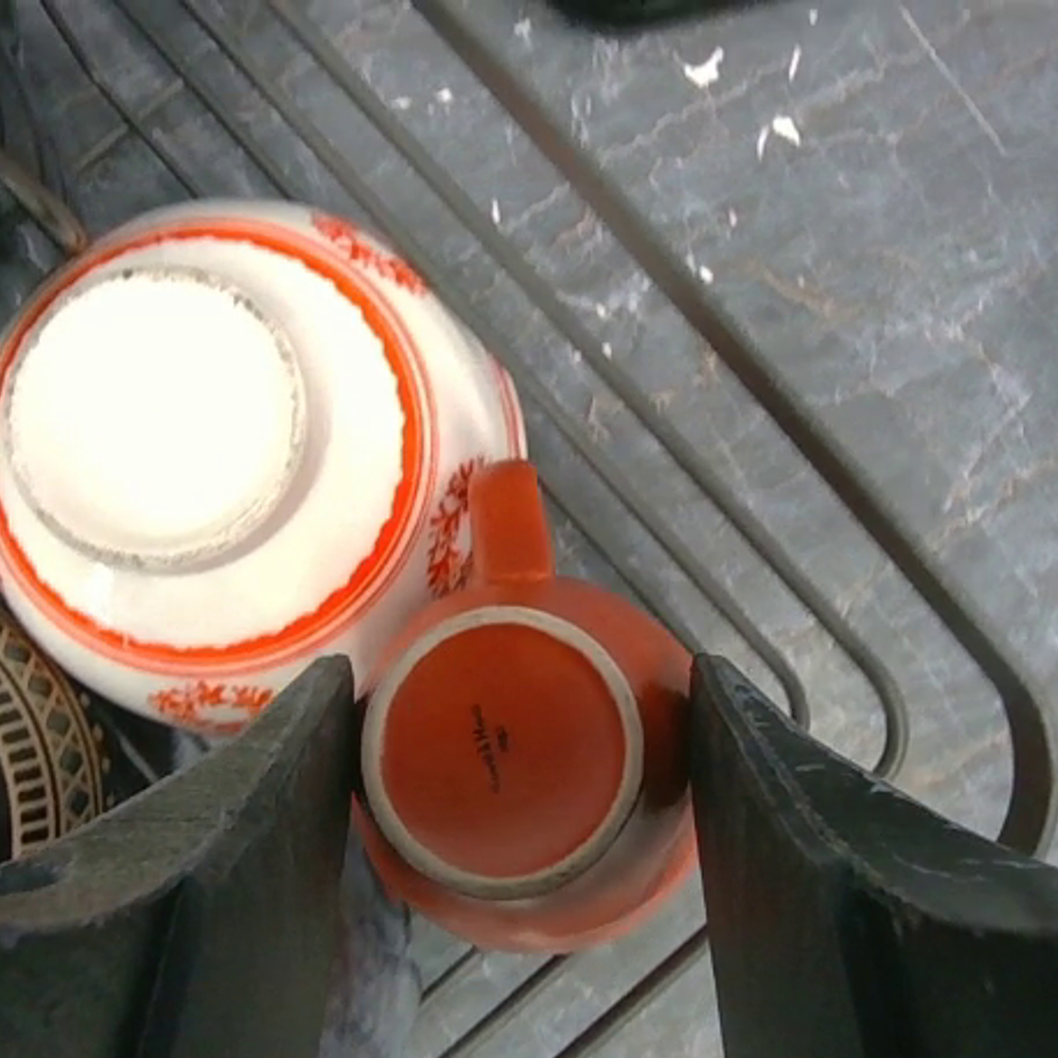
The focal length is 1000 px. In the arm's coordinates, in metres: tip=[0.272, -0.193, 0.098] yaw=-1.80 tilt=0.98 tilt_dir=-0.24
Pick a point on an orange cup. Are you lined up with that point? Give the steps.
Orange cup: at (526, 804)
Spot straight below the gripper: (539, 683)
Error right in the picture: about -0.002 m
Error up in the picture: about -0.015 m
Picture right, in the arm's axes = (cos(yaw), sin(yaw)) = (cos(-1.80), sin(-1.80)) = (-0.227, -0.974)
Picture up, in the arm's axes = (-sin(yaw), cos(yaw)) = (0.974, -0.227)
Move = error right * picture right + error up * picture up = -0.002 * (-0.227, -0.974) + (-0.015) * (0.974, -0.227) = (-0.014, 0.005) m
Goal = tip + move = (0.272, -0.193) + (-0.014, 0.005) = (0.258, -0.188) m
Length of the move = sqrt((-0.014)^2 + 0.005^2) = 0.015 m
Lined up (within 0.02 m)? 0.015 < 0.02, so yes
